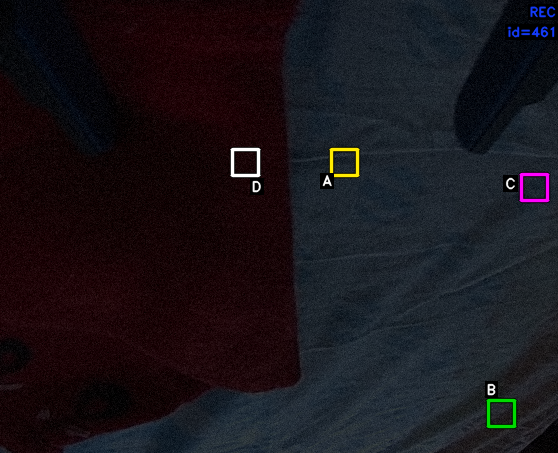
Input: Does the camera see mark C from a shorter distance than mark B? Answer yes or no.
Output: Yes.
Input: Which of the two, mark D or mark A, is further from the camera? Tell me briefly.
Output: Probably mark A.
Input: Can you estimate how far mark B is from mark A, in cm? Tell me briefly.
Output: Straight line: 39.9 cm.
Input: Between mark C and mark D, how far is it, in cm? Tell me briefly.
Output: About 15.4 cm.
